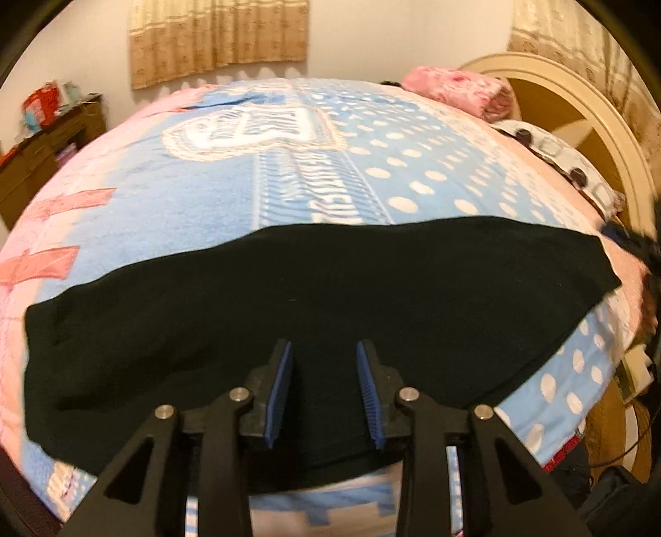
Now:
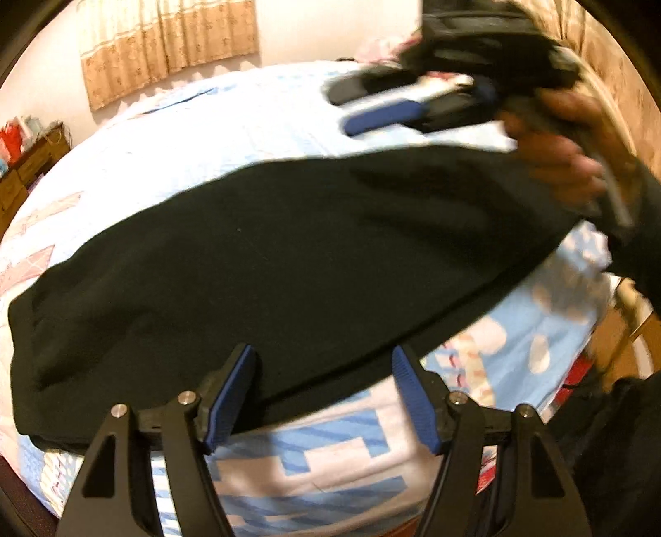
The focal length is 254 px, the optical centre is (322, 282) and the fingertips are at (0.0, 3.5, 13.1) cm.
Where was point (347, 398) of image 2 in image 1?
[372, 473]
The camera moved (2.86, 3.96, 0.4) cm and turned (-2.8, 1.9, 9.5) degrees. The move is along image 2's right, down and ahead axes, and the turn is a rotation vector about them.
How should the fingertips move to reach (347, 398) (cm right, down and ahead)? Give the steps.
Same point in image 1: (372, 473)
Lens distortion: too large to triangulate
Depth by eye ~ 11.4 cm
Right of the camera ~ 1.2 cm
Down from the camera ~ 5.6 cm
Offset = (right, down, depth) - fingertips = (1.2, 5.6, 11.4) - (0.0, 3.5, 13.1) = (1.2, 2.1, -1.7) cm
Between the fingers? maybe
